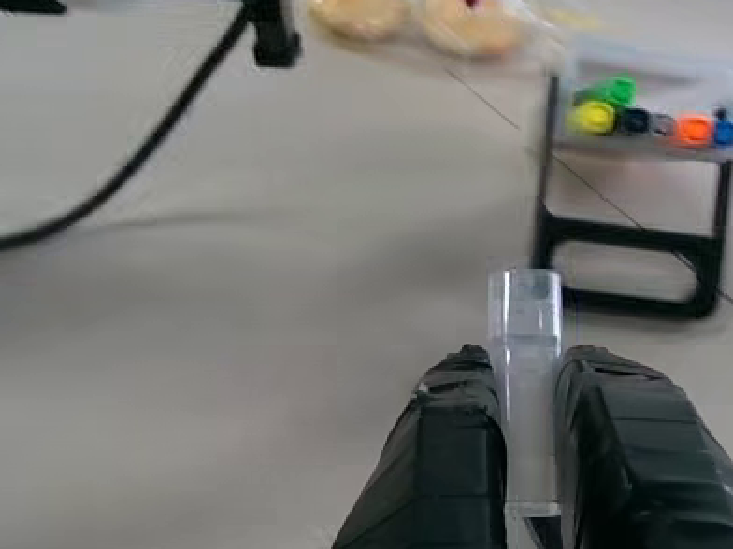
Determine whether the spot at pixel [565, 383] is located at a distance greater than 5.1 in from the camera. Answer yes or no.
no
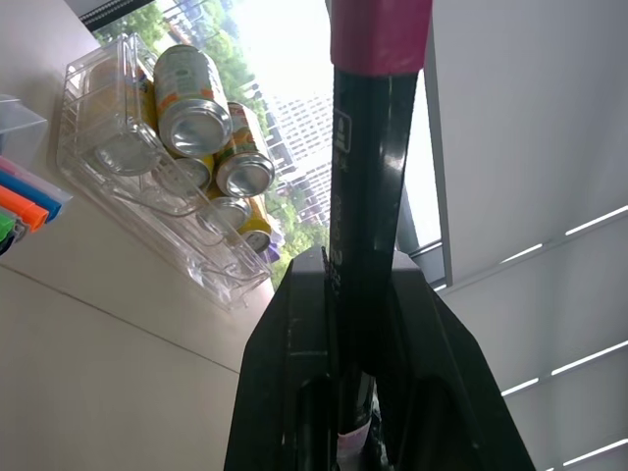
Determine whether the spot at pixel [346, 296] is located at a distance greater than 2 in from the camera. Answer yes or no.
yes
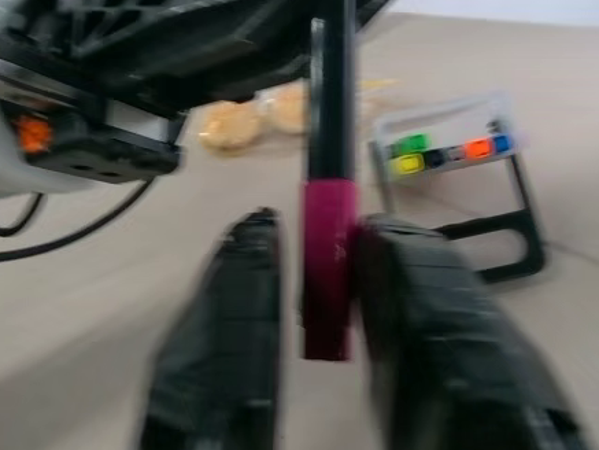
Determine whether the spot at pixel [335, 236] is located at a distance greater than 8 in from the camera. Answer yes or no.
no
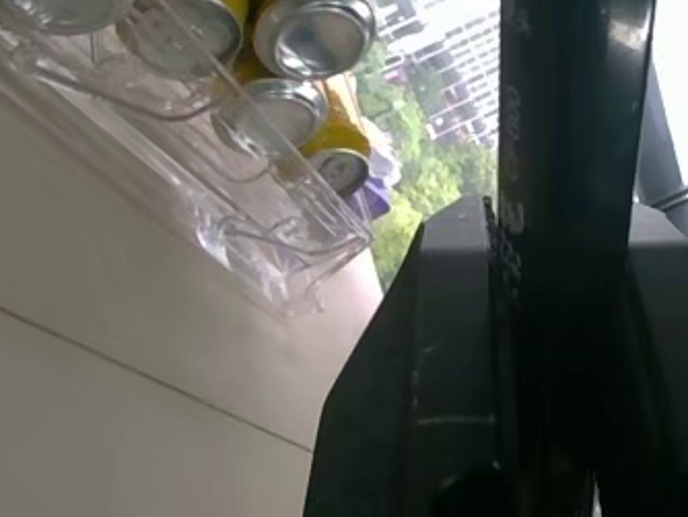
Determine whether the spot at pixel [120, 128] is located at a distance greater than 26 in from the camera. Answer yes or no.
no
